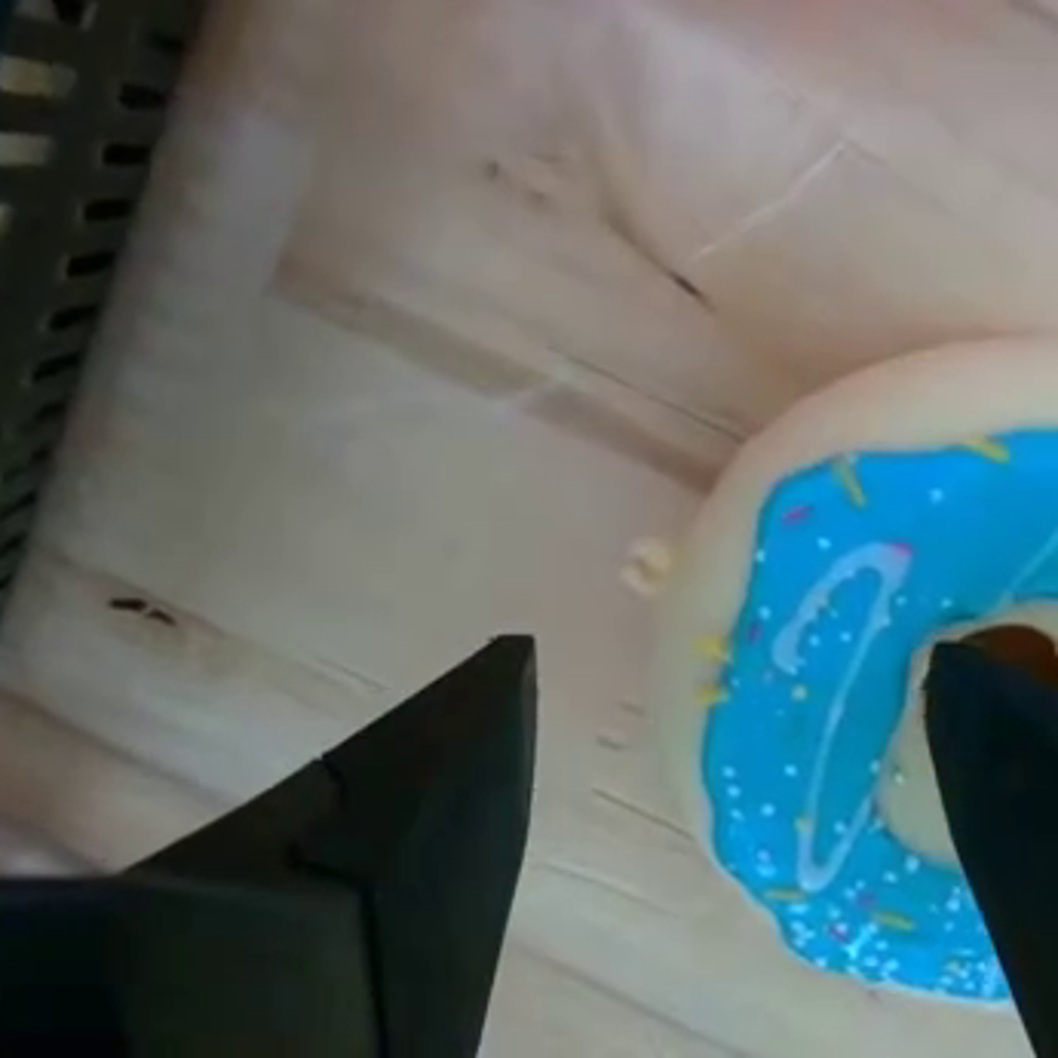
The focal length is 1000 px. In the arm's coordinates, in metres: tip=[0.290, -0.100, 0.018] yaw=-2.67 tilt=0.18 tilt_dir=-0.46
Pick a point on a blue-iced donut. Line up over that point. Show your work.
Blue-iced donut: pixel (918, 538)
Where the gripper would land: (736, 678)
Error right in the picture: about 0.019 m
Error up in the picture: about 0.017 m
Picture right, in the arm's axes = (cos(yaw), sin(yaw)) = (cos(-2.67), sin(-2.67)) = (-0.891, -0.454)
Picture up, in the arm's axes = (-sin(yaw), cos(yaw)) = (0.454, -0.891)
Move = error right * picture right + error up * picture up = 0.019 * (-0.891, -0.454) + 0.017 * (0.454, -0.891) = (-0.009, -0.024) m
Target = tip + move = (0.290, -0.100) + (-0.009, -0.024) = (0.281, -0.124) m
Distance to move = sqrt((-0.009)^2 + (-0.024)^2) = 0.026 m
Lined up already (within 0.02 m)? 0.026 >= 0.02, so no
